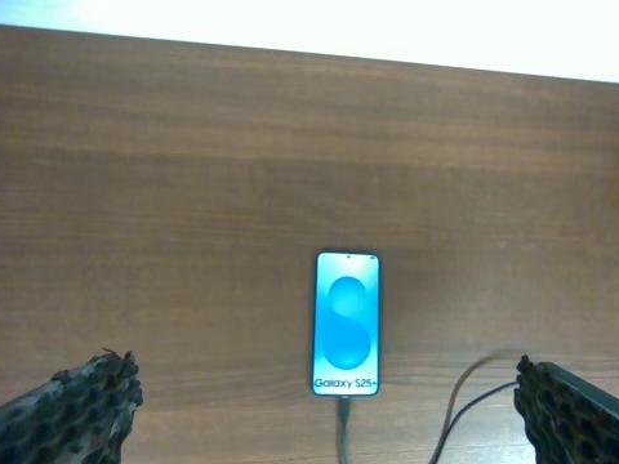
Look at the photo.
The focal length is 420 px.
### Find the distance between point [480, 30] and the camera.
Approximately 498 millimetres.

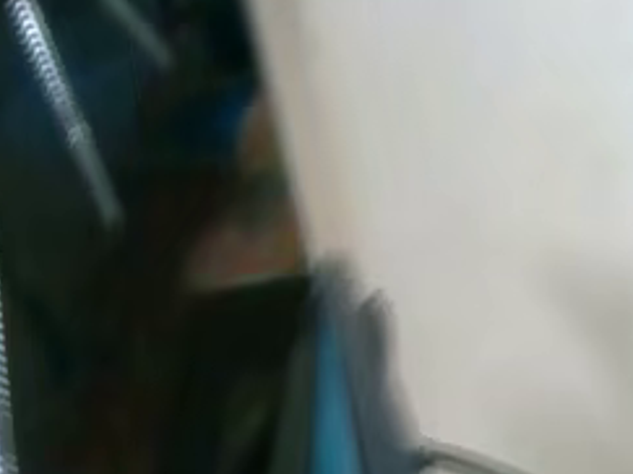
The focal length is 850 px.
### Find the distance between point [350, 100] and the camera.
Approximately 422 millimetres.

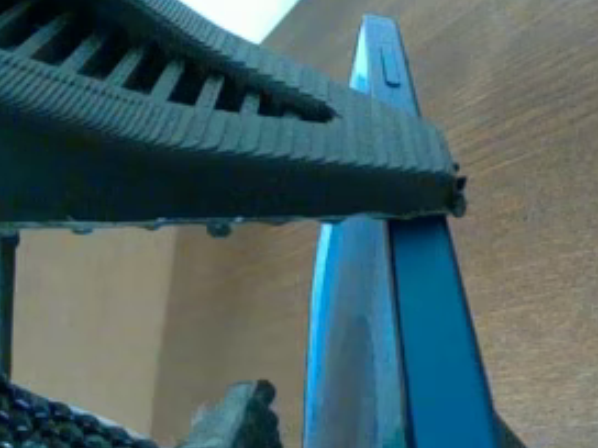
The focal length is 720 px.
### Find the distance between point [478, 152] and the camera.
Approximately 375 millimetres.

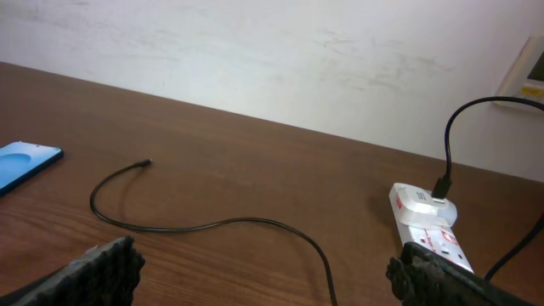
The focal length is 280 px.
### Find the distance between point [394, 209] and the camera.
Approximately 376 millimetres.

